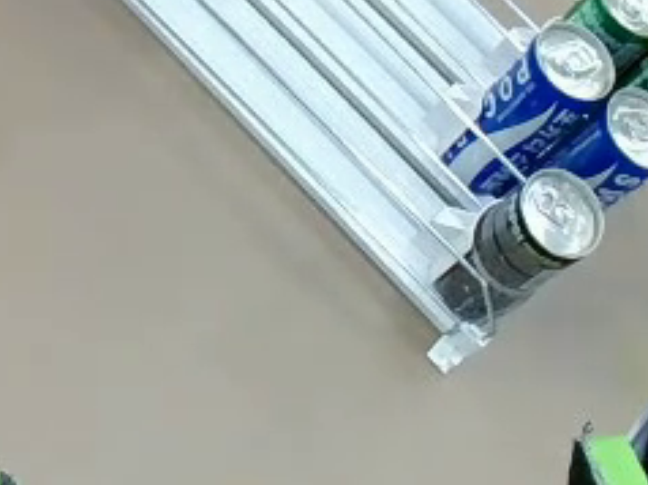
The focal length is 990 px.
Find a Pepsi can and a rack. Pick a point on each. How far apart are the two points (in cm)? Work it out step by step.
Pepsi can: at (548, 94), depth ≈ 53.3 cm
Rack: at (349, 34), depth ≈ 67.1 cm
Offset in the image plane ≈ 10.9 cm
Depth offset = 67.1 − 53.3 = 13.8 cm
Total distance = √(offset in the image plane² + depth offset²) = √(10.9² + 13.8²) = 17.6 cm
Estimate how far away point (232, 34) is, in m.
0.645
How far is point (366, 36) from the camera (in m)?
0.674
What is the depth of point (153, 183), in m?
0.595
